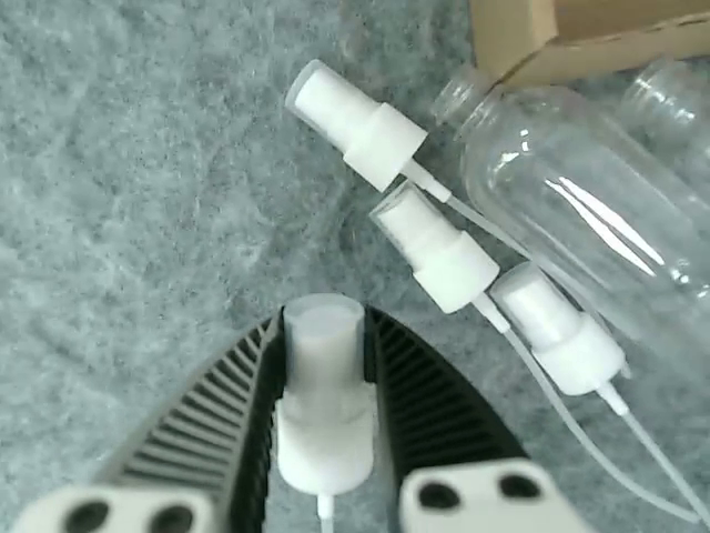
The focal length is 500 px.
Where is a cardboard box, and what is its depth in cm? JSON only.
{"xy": [530, 41], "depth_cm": 11.7}
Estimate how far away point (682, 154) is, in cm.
16.6
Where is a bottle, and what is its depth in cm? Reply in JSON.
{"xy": [556, 174], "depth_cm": 16.7}
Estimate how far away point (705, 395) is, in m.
0.174
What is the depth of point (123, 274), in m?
0.178
